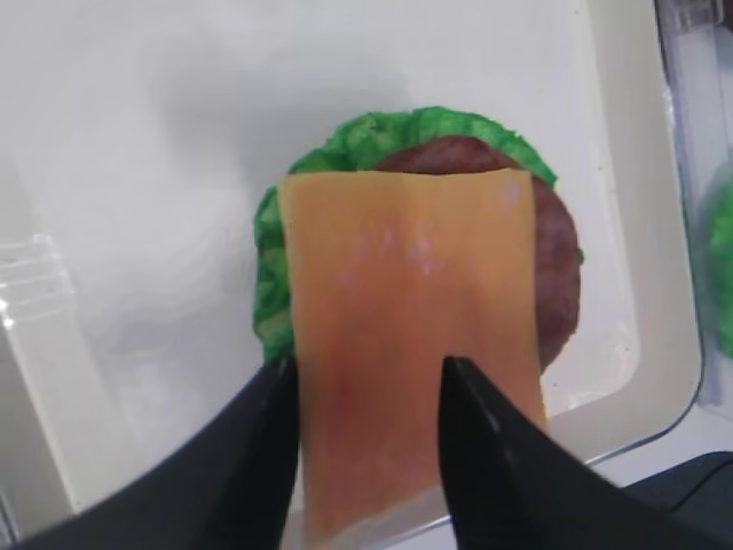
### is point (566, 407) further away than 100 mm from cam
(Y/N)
Y

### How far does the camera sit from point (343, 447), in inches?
Approx. 4.7 in

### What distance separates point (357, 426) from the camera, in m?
Approx. 0.122 m

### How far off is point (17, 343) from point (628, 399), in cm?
Approx. 23.3 cm

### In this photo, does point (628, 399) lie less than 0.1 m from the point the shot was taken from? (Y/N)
N

